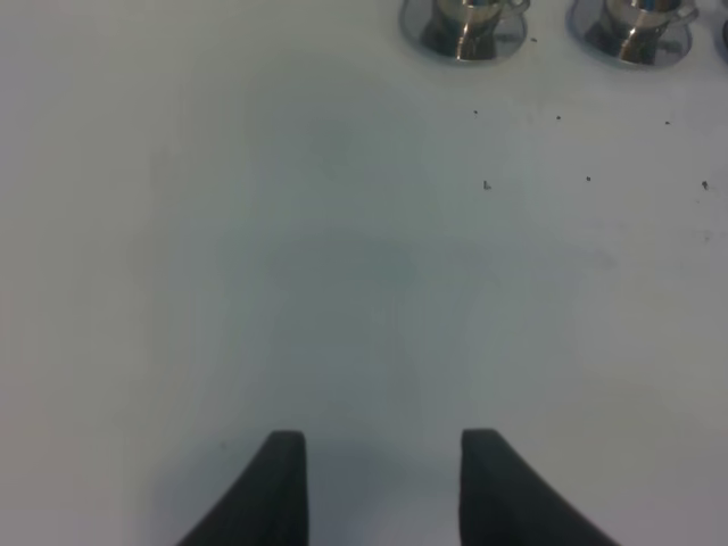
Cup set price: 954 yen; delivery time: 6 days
> Say how much deeper the spot at 454,163 sits than the spot at 51,317. Measure in metres.
~0.072 meters
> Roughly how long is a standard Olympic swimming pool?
50 metres
> What is the depth value of the plain white tabletop @ 229,228, in metres?
~0.396 meters
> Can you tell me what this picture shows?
A mostly bare, pale surface with shiny metal cups on saucers along the top right, a few small dark specks, and two dark gripper fingers at the bottom.
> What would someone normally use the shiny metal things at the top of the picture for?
Serving coffee or tea
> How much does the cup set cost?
The cup set costs 954 yen.
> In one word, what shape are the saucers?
Round
> Looking at this photo, what's the depth of the spot at 44,379, in metres?
~0.340 meters
